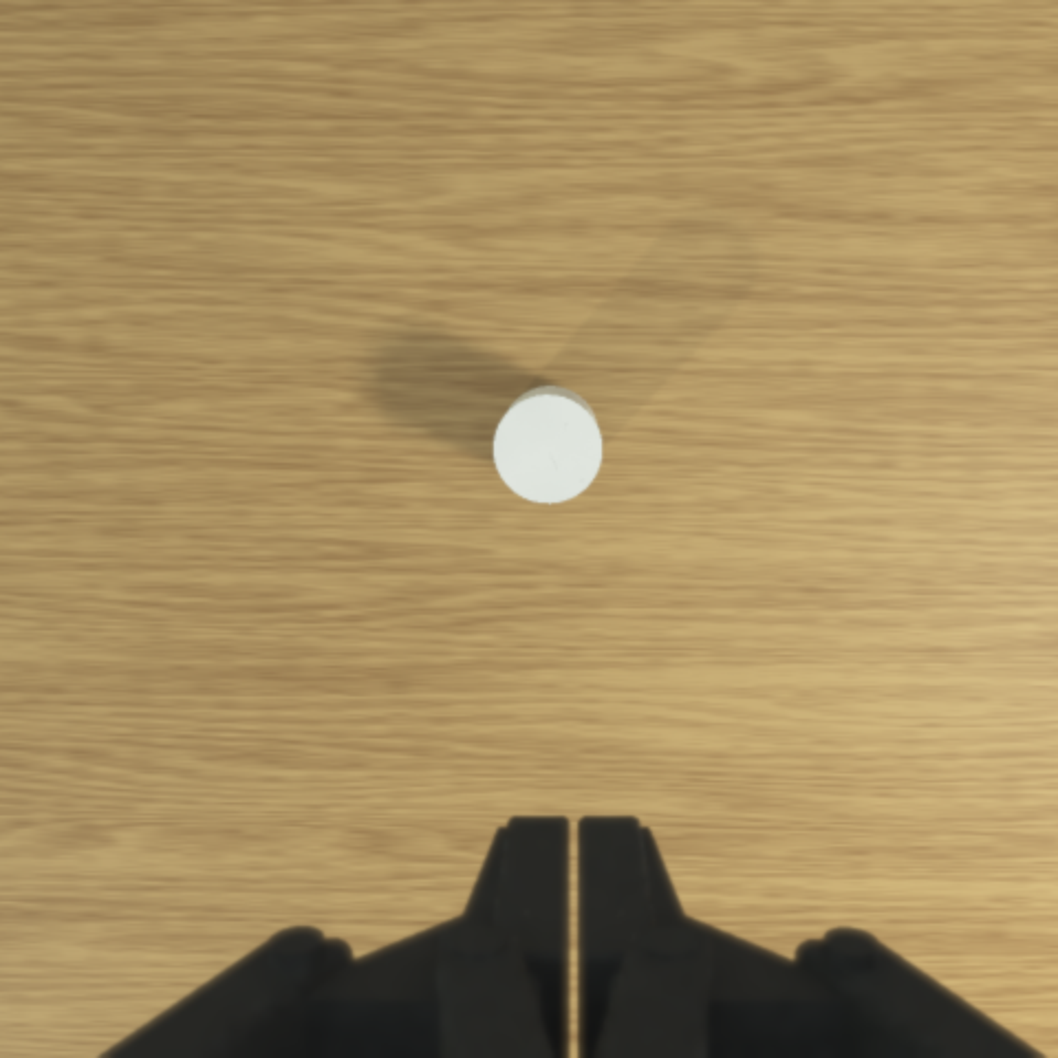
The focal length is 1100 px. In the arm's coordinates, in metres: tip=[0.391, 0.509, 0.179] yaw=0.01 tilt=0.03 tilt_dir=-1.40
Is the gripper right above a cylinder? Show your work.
Cylinder: at (547, 446)
Spot straight below the gripper: (570, 518)
Offset right in the picture ≈ -0.007 m
Offset up in the picture ≈ 0.029 m
Picture right, in the arm's axes = (cos(yaw), sin(yaw)) = (cos(0.01), sin(0.01)) = (1.000, 0.010)
Picture up, in the arm's axes = (-sin(yaw), cos(yaw)) = (-0.010, 1.000)
Move = offset right * picture right + offset up * picture up = -0.007 * (1.000, 0.010) + 0.029 * (-0.010, 1.000) = (-0.007, 0.029) m
New position = tip + move = (0.391, 0.509) + (-0.007, 0.029) = (0.384, 0.538) m
Length of the move = sqrt((-0.007)^2 + 0.029^2) = 0.030 m
Lined up (within 0.02 m)? 0.030 >= 0.02, so no
